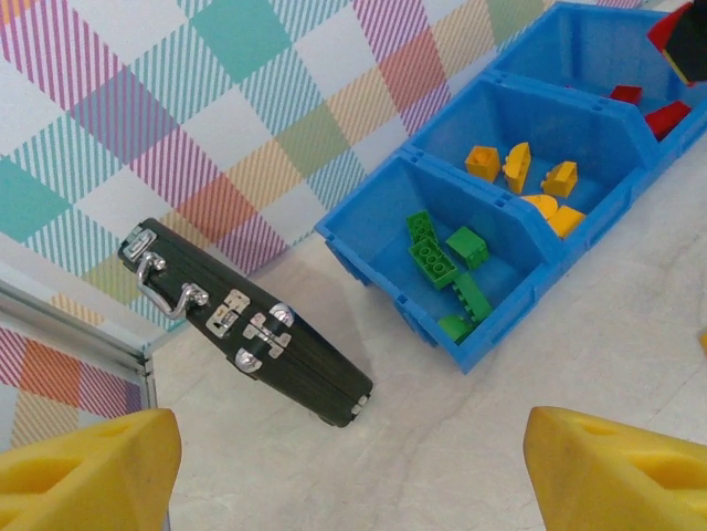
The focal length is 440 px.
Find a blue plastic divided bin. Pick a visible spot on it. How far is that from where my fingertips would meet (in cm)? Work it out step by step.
Where the fingertips would meet: at (351, 431), depth ≈ 9.3 cm
Blue plastic divided bin: at (588, 49), depth ≈ 57.7 cm
Ahead = object depth - fingertip depth = 57.7 - 9.3 = 48.4 cm
Right of the fingertips ≈ 32.3 cm
Down from the fingertips ≈ -32.7 cm
Total distance = √(ahead² + right² + down²) = √(48.4² + 32.3² + (-32.7)²) = 66.7 cm
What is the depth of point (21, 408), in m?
0.53
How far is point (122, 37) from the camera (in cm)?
46.5
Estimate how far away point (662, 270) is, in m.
0.45
